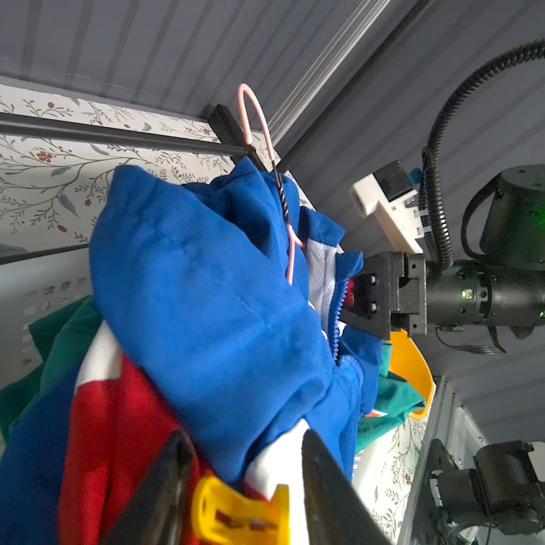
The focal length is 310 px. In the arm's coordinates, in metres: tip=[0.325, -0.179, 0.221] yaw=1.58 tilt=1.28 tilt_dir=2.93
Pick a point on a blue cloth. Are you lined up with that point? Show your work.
Blue cloth: pixel (210, 320)
Spot straight below the gripper: (218, 455)
Offset right in the picture ~ -0.012 m
Offset up in the picture ~ 0.041 m
Picture right, in the arm's axes = (cos(yaw), sin(yaw)) = (cos(1.58), sin(1.58)) = (-0.009, 1.000)
Picture up, in the arm's axes = (-sin(yaw), cos(yaw)) = (-1.000, -0.009)
Move = offset right * picture right + offset up * picture up = -0.012 * (-0.009, 1.000) + 0.041 * (-1.000, -0.009) = (-0.041, -0.012) m
New position = tip + move = (0.325, -0.179) + (-0.041, -0.012) = (0.284, -0.191) m
Distance to move = sqrt((-0.041)**2 + (-0.012)**2) = 0.043 m
Lined up (within 0.02 m)? 0.043 >= 0.02, so no
